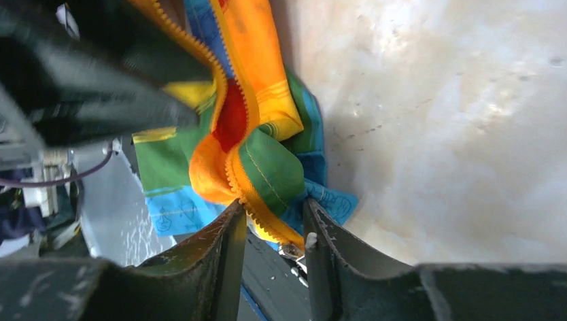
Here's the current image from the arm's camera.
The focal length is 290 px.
The point at (246, 173) — depth? No need to be exact. Answer in a sentence.
The point at (246, 173) sits about 14 cm away.
Guess how far the point at (480, 144) is from the lens. No need to be exact. Tell me briefly.
11 cm or so.
Depth to the point at (362, 114), please. No need to be exact. Tell me briefly.
Somewhere near 15 cm.
How far is the point at (356, 190) to the point at (362, 114)? No need to be exact. Tell me briefly.
4 cm
Does the point at (342, 267) appear deeper in the image than the point at (514, 134)? Yes or no?
no
